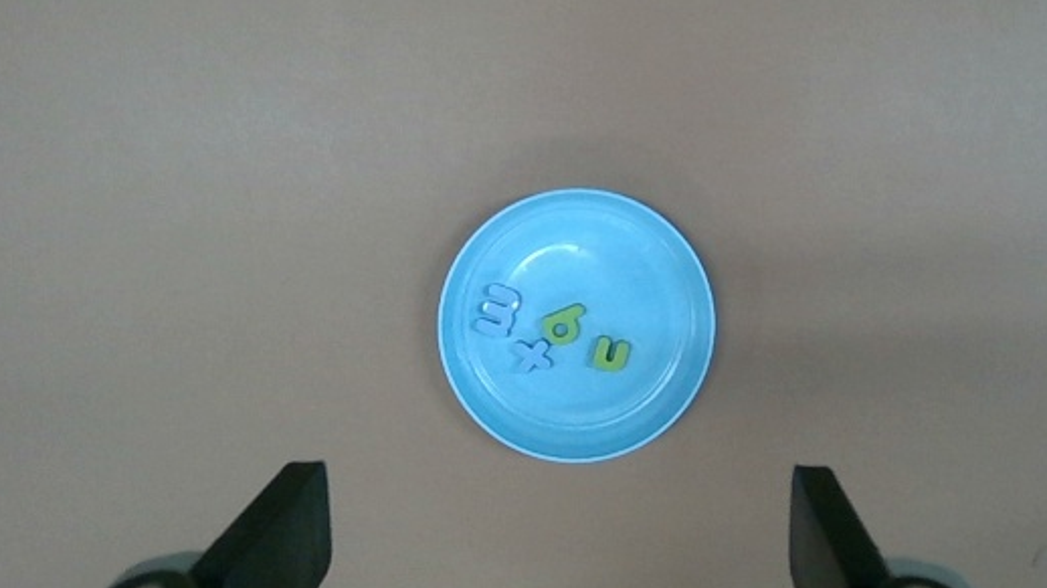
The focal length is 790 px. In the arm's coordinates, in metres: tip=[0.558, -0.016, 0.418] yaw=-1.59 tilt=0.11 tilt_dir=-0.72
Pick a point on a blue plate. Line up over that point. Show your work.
Blue plate: pixel (577, 306)
Where the gripper would land: (557, 296)
Error right in the picture ≈ 0.014 m
Error up in the picture ≈ -0.008 m
Picture right, in the arm's axes = (cos(yaw), sin(yaw)) = (cos(-1.59), sin(-1.59)) = (-0.019, -1.000)
Picture up, in the arm's axes = (-sin(yaw), cos(yaw)) = (1.000, -0.019)
Move = error right × picture right + error up × picture up = 0.014 × (-0.019, -1.000) + (-0.008) × (1.000, -0.019) = (-0.008, -0.014) m
Target = tip + move = (0.558, -0.016) + (-0.008, -0.014) = (0.550, -0.030) m
Length of the move = √((-0.008)² + (-0.014)²) = 0.016 m
Lined up before the move (within 0.02 m)? 0.016 < 0.02, so yes
